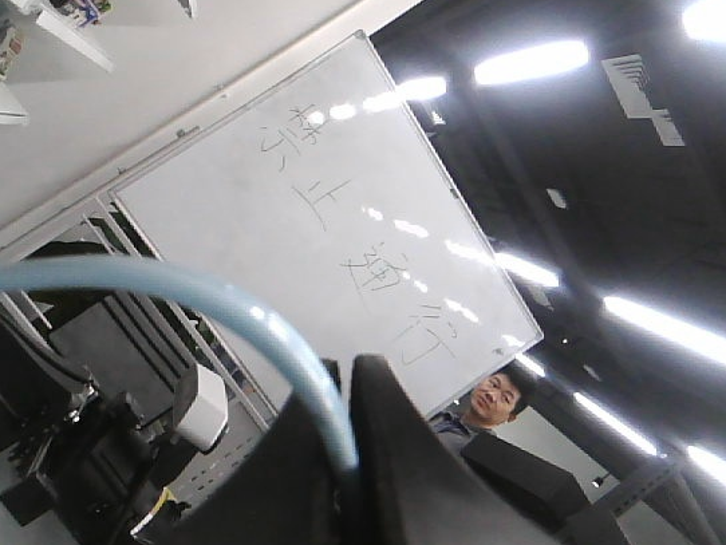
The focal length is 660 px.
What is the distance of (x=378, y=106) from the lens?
197.5 cm

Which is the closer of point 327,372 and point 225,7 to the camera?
point 327,372

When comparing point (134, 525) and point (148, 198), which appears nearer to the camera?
point (134, 525)

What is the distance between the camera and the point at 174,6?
6.903ft

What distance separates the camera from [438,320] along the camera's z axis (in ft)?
7.031

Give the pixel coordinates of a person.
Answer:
(497, 406)

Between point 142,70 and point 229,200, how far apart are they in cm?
59.3

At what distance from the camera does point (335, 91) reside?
1.943 meters

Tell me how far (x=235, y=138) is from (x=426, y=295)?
0.771 m

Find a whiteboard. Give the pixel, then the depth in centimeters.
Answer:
(335, 249), 202.9 centimeters

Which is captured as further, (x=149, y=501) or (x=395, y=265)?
(x=395, y=265)

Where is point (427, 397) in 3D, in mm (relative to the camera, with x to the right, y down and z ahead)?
(210, 405, 2179)

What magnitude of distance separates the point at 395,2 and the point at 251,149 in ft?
2.631

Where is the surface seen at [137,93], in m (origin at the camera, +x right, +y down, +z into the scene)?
(-0.745, -0.592, 2.141)

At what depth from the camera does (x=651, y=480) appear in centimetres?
148.4

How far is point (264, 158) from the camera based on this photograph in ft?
6.345

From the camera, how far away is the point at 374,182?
2.015 m

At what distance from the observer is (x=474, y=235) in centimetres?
209.8

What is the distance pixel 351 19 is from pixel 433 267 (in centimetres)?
90.1
